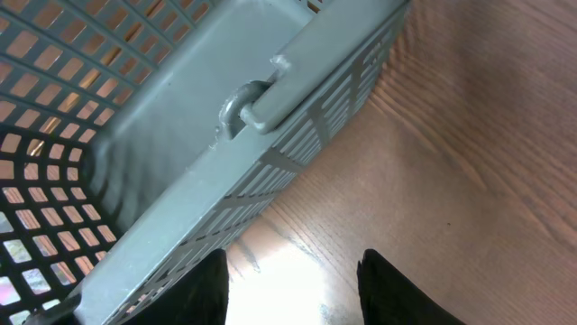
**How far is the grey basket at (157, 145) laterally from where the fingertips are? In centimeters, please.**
17.1 cm left

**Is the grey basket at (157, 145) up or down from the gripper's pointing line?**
down

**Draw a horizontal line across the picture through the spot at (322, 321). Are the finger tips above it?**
yes

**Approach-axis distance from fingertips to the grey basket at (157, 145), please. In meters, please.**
approximately 0.275 m

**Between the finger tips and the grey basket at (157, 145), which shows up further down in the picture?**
the finger tips

